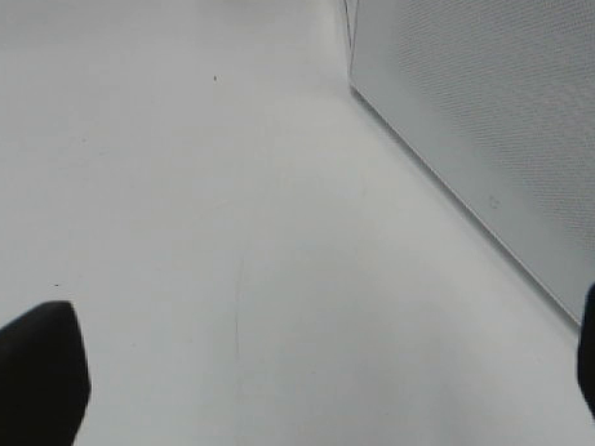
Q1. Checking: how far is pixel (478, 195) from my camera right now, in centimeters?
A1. about 42.3 centimeters

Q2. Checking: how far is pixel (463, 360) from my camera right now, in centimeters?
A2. about 36.2 centimeters

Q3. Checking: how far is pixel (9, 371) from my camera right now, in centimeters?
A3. about 9.9 centimeters

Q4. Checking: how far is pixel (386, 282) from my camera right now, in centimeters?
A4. about 40.0 centimeters

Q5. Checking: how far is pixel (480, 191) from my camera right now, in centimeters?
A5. about 41.9 centimeters

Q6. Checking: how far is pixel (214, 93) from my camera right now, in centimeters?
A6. about 53.0 centimeters

